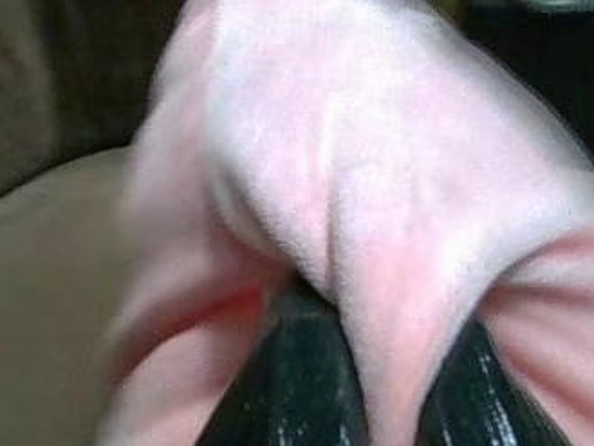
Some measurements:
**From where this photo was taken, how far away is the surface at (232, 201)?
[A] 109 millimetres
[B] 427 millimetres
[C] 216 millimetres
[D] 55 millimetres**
[A]

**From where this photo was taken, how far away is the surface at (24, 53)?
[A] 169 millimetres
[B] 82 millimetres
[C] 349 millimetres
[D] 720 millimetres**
[D]

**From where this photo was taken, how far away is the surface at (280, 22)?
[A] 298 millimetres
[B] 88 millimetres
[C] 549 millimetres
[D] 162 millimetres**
[D]

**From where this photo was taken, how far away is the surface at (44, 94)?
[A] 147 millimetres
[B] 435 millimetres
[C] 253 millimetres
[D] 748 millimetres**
[D]

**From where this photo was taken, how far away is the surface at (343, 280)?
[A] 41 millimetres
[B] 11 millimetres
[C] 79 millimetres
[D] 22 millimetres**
[C]

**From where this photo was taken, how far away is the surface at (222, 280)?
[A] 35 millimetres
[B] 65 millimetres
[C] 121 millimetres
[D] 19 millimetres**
[C]

